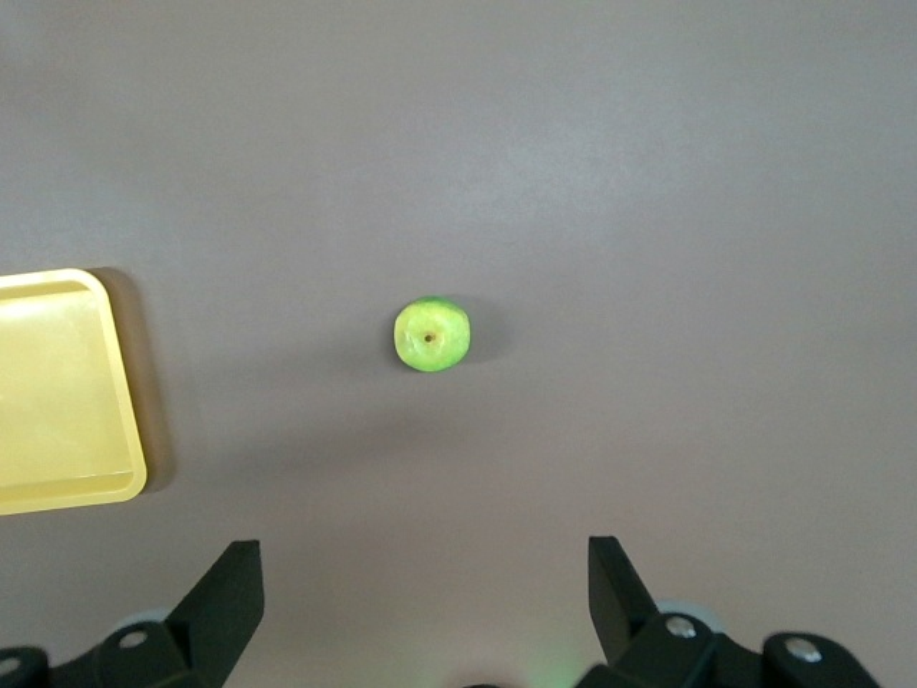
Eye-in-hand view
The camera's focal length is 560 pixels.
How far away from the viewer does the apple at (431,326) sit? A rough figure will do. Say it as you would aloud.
Five hundred forty-nine millimetres
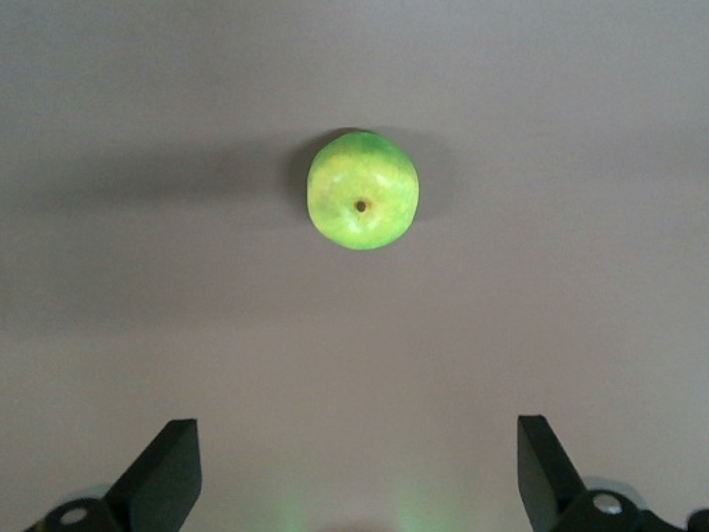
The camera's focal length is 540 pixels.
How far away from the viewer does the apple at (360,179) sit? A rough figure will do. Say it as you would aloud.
Three hundred fifty-two millimetres
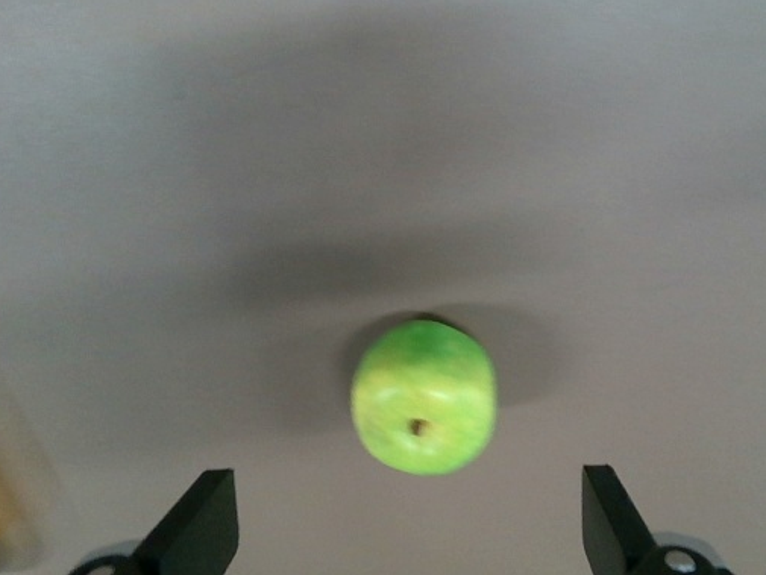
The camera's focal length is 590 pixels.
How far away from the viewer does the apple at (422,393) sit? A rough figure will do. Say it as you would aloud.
Two hundred ninety-nine millimetres
